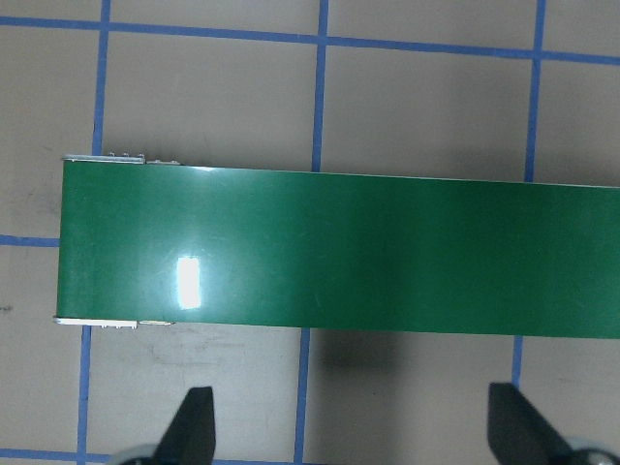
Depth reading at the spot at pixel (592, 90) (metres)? About 0.510 m.
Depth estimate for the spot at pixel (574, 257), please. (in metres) About 0.439 m.
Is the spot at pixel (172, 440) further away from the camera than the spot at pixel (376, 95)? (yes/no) No.
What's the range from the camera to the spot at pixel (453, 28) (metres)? About 0.505 m.
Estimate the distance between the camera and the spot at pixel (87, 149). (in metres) About 0.494 m.
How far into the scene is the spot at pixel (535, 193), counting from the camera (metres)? About 0.437 m.
